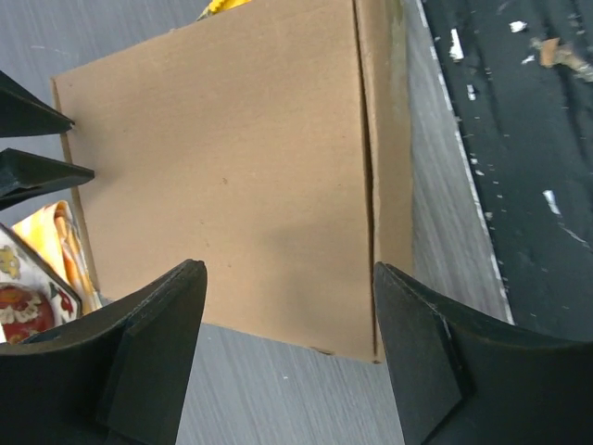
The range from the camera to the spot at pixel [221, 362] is thirty-four centimetres.
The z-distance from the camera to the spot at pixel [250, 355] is thirty-one centimetres.
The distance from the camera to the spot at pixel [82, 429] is seven centimetres.
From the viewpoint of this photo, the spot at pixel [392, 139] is eighteen centimetres away.
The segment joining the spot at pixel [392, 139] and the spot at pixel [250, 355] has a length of twenty-two centimetres.
